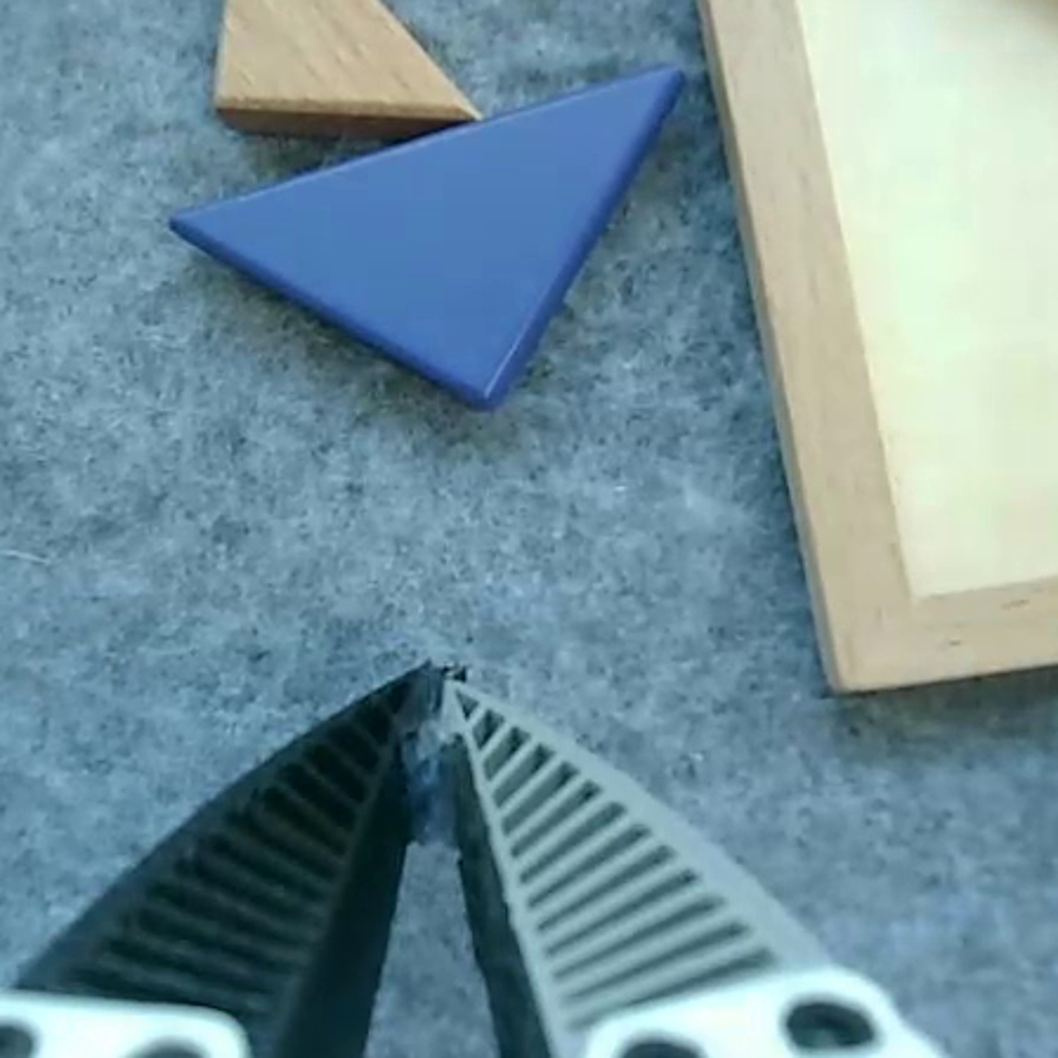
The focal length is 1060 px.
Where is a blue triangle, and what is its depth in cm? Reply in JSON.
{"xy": [442, 246], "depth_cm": 12.7}
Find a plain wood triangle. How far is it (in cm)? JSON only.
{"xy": [317, 57], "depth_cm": 13.2}
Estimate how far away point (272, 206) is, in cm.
12.9
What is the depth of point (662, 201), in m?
0.134
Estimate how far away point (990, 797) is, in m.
0.125
